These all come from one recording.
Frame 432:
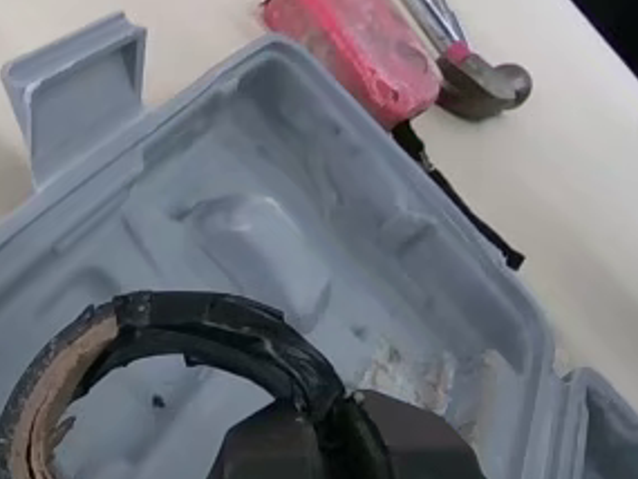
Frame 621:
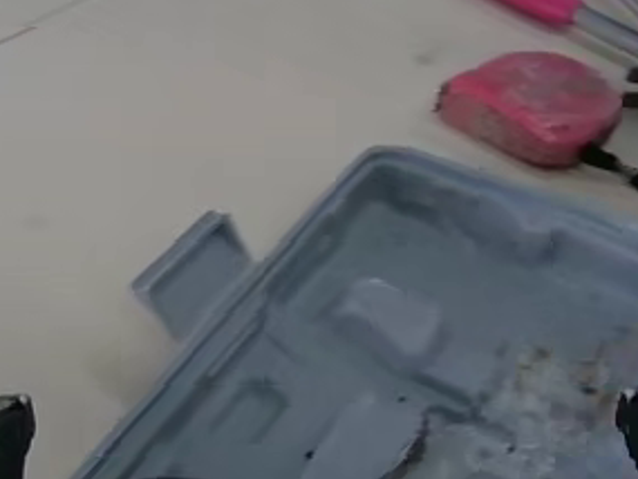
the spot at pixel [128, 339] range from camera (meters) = 0.239
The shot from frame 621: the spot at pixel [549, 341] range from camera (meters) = 0.248
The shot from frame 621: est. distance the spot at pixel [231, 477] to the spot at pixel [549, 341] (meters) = 0.101
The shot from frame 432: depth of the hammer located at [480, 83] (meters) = 0.353
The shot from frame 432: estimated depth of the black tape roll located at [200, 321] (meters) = 0.096
